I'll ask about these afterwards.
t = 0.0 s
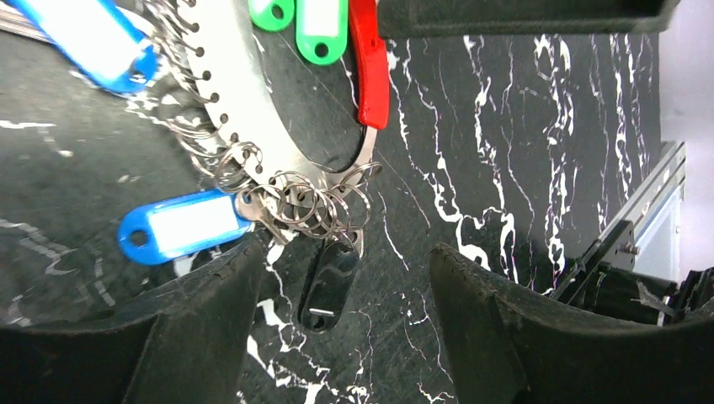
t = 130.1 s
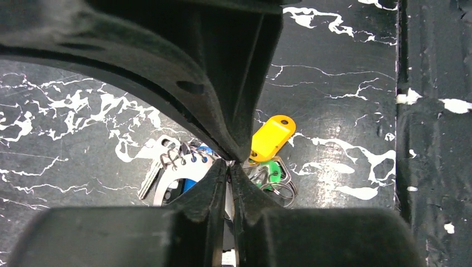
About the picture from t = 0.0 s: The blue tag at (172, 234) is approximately 0.9 inches in width.
